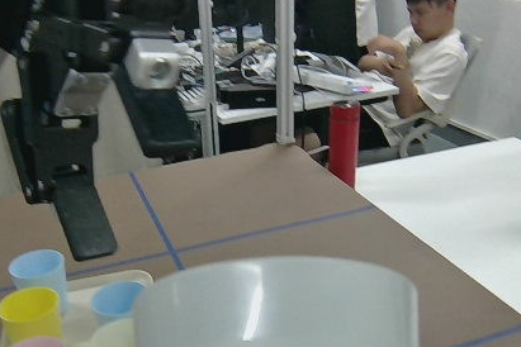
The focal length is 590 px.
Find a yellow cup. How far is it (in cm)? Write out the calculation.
Position in the image: (28, 312)
Opposite edges: (1, 317), (59, 311)
Apparent span = sqrt((59 - 1)^2 + (317 - 311)^2) = 58 px
Real span ≈ 7.6 cm
Depth = focal length * real span / apparent span = 590 * 7.6 / 58 = 77.3 cm
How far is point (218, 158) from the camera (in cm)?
137.6
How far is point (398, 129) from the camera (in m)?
2.43
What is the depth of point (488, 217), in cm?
125.9
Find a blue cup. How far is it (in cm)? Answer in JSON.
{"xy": [112, 300], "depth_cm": 77.6}
